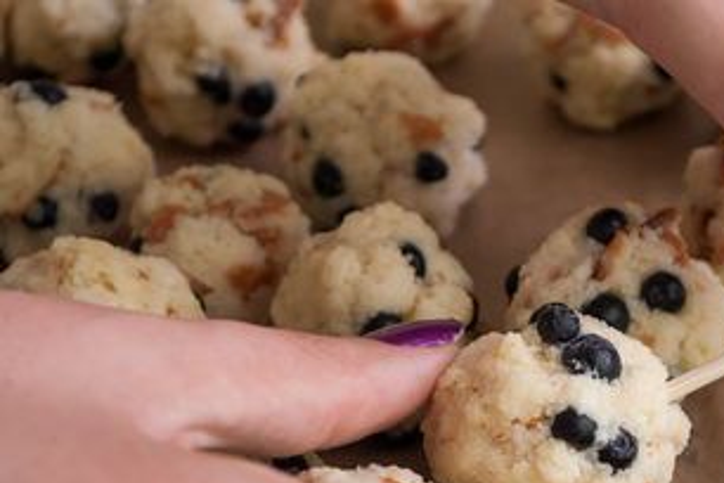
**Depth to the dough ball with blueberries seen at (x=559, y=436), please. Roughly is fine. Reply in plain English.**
Approximately 348mm.

